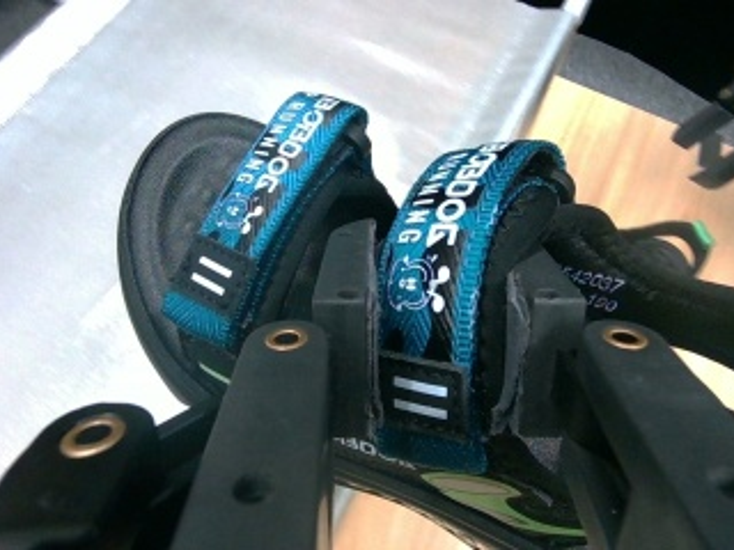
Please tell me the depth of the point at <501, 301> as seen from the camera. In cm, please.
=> 8.9
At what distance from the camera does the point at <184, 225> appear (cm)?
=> 15.3
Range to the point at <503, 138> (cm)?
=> 25.0
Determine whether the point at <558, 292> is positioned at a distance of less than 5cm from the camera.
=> no
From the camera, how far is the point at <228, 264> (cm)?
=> 10.1
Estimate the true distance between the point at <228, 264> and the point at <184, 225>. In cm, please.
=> 6.0
